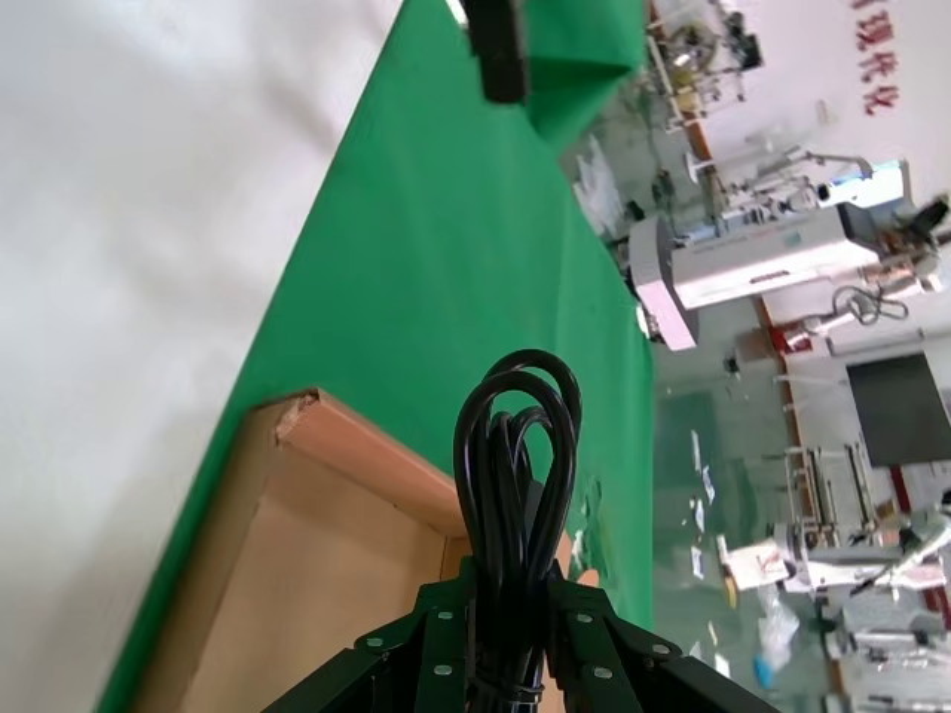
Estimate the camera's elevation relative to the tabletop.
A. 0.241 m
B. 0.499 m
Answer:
A
